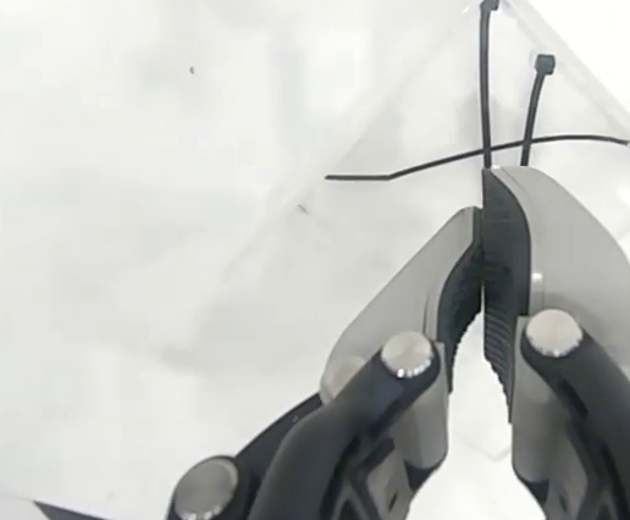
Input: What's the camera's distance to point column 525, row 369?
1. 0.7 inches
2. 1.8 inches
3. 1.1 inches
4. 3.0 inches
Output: 4.
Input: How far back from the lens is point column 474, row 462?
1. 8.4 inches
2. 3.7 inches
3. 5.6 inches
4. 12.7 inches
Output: 1.
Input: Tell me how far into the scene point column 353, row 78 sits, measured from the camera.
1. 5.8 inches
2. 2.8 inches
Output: 1.
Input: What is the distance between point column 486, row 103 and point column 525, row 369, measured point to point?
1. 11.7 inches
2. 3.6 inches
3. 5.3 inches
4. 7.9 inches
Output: 2.
